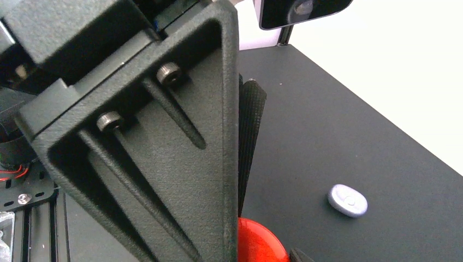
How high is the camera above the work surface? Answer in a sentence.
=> It's 35.0 centimetres up.
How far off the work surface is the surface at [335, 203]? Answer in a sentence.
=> Its height is 1.8 centimetres.
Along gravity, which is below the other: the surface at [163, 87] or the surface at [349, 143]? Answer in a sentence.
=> It's the surface at [349, 143].
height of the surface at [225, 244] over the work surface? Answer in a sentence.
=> It's 27.5 centimetres up.
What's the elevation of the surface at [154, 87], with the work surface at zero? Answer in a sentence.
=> It's 30.8 centimetres up.
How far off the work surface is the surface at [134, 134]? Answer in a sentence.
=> It's 29.4 centimetres up.
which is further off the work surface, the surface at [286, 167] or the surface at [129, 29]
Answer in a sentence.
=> It's the surface at [129, 29].
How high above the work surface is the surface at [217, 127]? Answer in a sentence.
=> Its height is 30.1 centimetres.
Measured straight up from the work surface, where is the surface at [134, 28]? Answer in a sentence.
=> Its height is 32.0 centimetres.
